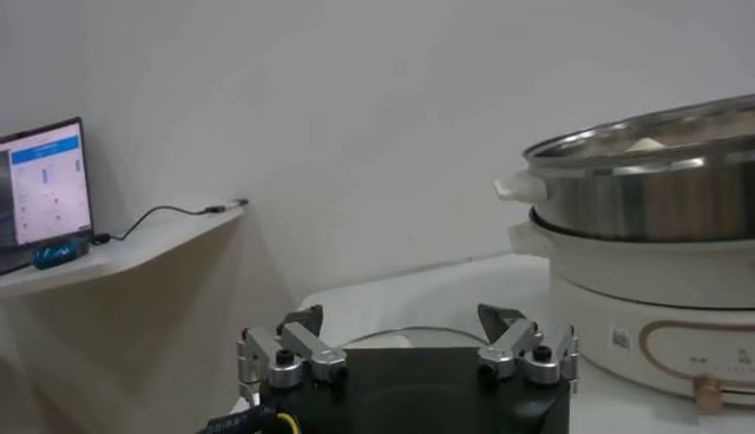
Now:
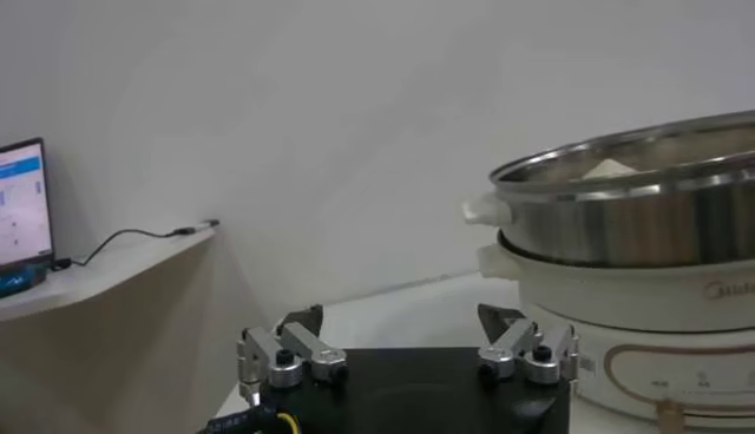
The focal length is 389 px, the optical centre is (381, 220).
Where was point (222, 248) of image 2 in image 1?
[250, 226]
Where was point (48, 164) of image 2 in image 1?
[87, 143]
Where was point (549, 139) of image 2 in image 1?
[580, 121]
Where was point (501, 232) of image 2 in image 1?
[534, 210]
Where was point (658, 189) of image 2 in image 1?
[702, 162]
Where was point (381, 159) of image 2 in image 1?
[408, 140]
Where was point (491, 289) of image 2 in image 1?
[517, 271]
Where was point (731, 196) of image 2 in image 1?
out of view
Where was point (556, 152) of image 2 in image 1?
[592, 131]
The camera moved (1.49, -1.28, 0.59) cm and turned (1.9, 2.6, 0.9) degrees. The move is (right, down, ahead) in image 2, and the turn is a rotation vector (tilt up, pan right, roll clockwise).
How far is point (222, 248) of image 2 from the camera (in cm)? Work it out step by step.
Same point in image 1: (250, 226)
Lens distortion: small
Corrected for the turn = (250, 226) rotated by (-1.9, -2.6, -0.9) degrees = (230, 241)
Parallax in x = 230 − 222 = 8 px, too small to triangulate
Depth ≈ 78.3 cm
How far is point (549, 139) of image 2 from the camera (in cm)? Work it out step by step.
Same point in image 1: (580, 121)
Lens distortion: small
Corrected for the turn = (580, 121) rotated by (-1.9, -2.6, -0.9) degrees = (555, 134)
Parallax in x = 555 − 549 = 6 px, too small to triangulate
Depth ≈ 69.7 cm
